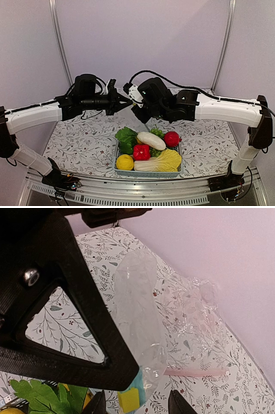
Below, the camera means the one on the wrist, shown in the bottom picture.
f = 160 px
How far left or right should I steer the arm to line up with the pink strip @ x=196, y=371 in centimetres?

16.8 cm to the right, more or less.

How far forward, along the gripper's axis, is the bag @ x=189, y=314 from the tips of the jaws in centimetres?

Estimated 38.9 cm.

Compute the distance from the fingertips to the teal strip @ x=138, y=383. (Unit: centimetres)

2.6 cm from the fingertips.

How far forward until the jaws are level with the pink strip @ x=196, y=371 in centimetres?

About 22.6 cm along the axis.

